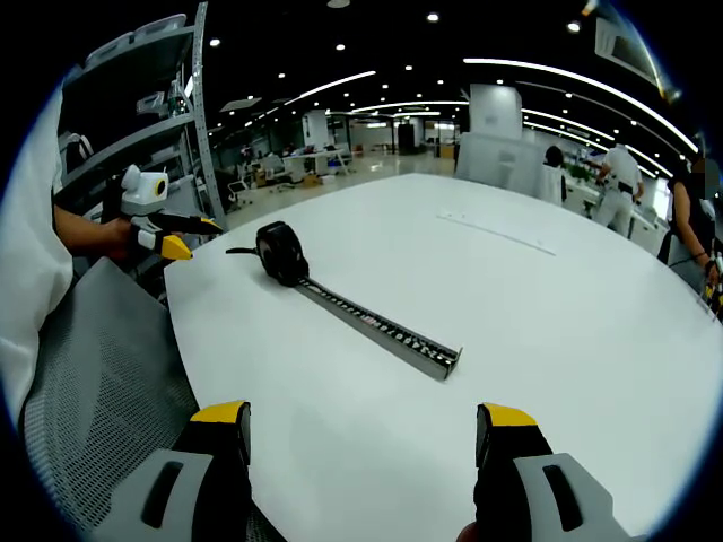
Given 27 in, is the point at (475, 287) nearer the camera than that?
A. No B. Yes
B. Yes
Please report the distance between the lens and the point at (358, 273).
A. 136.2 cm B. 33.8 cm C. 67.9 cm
B. 33.8 cm
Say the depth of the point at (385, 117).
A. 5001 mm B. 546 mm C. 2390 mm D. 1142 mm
A. 5001 mm
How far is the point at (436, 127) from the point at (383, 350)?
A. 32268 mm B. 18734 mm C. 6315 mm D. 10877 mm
C. 6315 mm
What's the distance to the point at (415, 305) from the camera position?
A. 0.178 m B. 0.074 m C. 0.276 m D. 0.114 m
C. 0.276 m
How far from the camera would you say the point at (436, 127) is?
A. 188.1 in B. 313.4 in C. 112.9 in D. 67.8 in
A. 188.1 in
